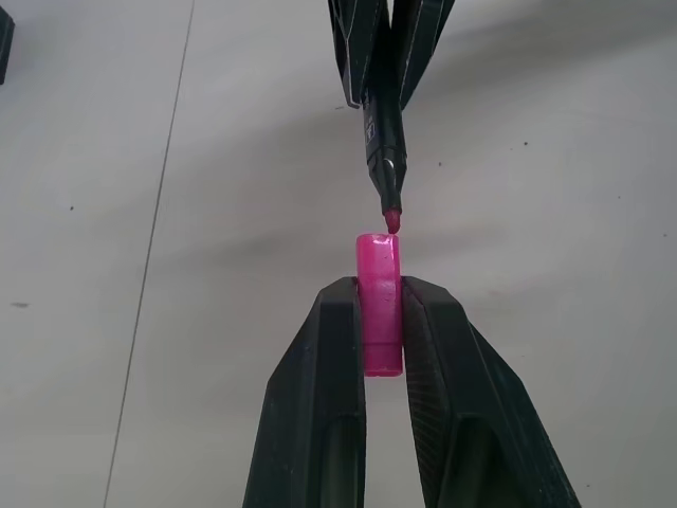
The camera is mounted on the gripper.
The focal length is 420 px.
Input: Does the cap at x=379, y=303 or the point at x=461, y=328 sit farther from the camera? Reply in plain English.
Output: The more distant is the cap at x=379, y=303.
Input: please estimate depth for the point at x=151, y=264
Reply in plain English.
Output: It's about 9.1 inches away.
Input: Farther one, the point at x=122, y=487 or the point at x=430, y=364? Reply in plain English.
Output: The more distant is the point at x=122, y=487.
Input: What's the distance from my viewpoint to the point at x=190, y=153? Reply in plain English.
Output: 10.2 inches, roughly.
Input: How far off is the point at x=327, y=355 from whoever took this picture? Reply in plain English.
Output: Approximately 2.6 inches.
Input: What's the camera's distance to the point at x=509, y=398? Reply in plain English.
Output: 2.5 inches, roughly.
